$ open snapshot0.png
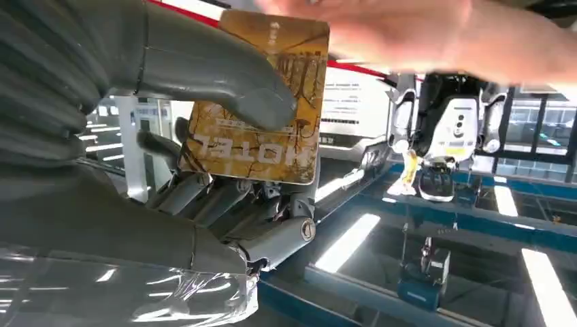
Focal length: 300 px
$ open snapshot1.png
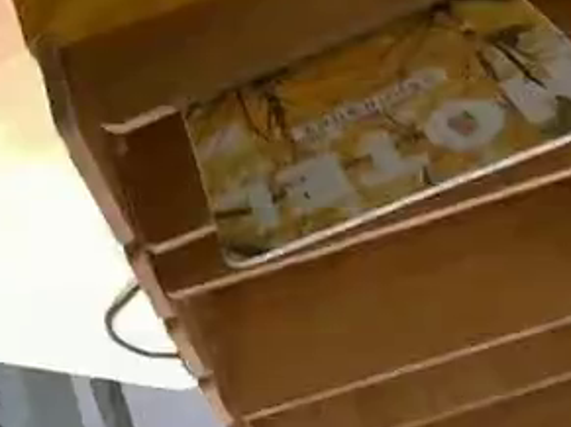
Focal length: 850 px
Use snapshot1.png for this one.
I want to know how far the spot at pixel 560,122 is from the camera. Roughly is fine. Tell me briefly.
Roughly 11 cm from the viewpoint.
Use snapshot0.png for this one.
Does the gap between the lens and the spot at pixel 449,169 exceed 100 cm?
Yes
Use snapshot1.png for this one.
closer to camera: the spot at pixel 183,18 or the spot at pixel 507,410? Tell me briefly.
The spot at pixel 183,18 is nearer.
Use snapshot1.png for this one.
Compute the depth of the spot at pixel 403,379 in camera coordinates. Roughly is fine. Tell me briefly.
24 cm from the camera.
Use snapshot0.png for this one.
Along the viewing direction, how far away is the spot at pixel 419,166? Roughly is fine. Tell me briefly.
It's roughly 192 cm from the lens.
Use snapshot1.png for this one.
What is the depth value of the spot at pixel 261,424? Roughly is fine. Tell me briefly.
Somewhere near 24 cm.
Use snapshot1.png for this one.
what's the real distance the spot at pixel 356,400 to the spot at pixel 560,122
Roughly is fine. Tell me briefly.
About 14 cm, straight-line.
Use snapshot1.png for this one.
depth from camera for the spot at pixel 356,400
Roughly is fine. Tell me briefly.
I'd estimate 24 cm.
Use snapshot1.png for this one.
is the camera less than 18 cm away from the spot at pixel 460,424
No
